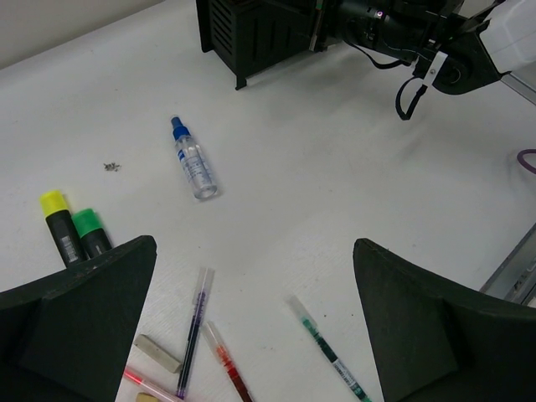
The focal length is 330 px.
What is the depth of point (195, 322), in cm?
36.5
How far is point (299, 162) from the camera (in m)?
0.472
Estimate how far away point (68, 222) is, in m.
0.394
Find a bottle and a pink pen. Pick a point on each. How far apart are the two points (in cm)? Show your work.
Bottle: pixel (196, 169), depth ~ 42.1 cm
Pink pen: pixel (149, 387), depth ~ 33.0 cm
Difference in the image plane ~ 23.3 cm
Depth difference = 42.1 - 33.0 = 9.1 cm
Total distance = sqrt(difference in the image plane**2 + depth difference**2) = sqrt(23.3**2 + 9.1**2) = 25.0 cm
